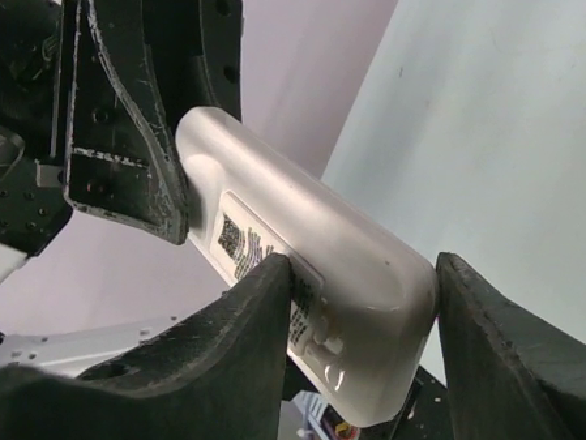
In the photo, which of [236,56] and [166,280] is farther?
[166,280]

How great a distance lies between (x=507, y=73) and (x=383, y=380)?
1.501ft

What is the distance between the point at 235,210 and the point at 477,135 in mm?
409

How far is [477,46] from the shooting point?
0.56 m

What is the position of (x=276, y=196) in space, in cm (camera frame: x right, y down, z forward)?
(-0.4, -0.6, 15.3)

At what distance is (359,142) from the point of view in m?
0.72

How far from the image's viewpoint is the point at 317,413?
0.61 meters

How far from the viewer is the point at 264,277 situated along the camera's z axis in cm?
12.4

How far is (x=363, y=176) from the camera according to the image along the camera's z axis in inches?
26.86

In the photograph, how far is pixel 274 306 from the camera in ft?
0.35

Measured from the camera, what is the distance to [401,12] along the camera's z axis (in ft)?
2.40

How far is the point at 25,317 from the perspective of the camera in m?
0.76

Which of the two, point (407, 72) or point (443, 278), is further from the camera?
point (407, 72)

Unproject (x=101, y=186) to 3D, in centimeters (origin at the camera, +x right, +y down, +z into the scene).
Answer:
(-7.5, -1.4, 23.4)

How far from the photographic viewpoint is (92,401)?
45 millimetres

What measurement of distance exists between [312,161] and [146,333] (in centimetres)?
41.8

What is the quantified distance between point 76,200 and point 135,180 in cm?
3.5

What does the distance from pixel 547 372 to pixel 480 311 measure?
0.095 ft

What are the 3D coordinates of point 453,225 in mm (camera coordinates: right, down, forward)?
(150, 5, 511)

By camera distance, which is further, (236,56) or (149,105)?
(236,56)

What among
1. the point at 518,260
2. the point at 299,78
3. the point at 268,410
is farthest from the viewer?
the point at 299,78

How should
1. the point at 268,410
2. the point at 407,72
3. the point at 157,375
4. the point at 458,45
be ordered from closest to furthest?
the point at 157,375 → the point at 268,410 → the point at 458,45 → the point at 407,72

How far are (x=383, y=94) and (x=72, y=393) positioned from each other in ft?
2.28
